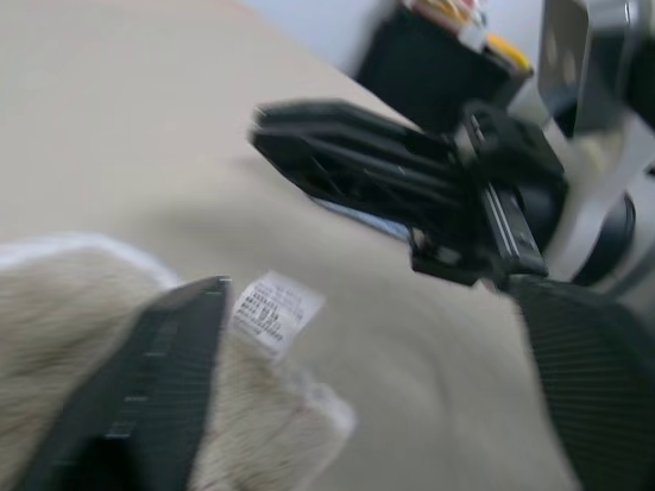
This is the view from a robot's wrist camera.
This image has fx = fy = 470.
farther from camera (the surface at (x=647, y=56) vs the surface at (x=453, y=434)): The surface at (x=453, y=434)
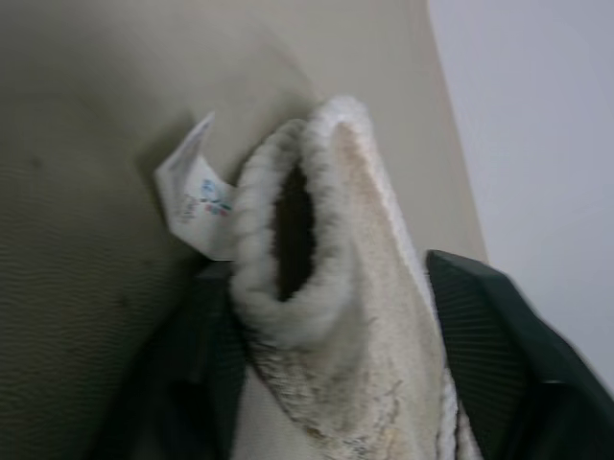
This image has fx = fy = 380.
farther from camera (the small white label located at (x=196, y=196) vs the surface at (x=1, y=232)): The small white label located at (x=196, y=196)
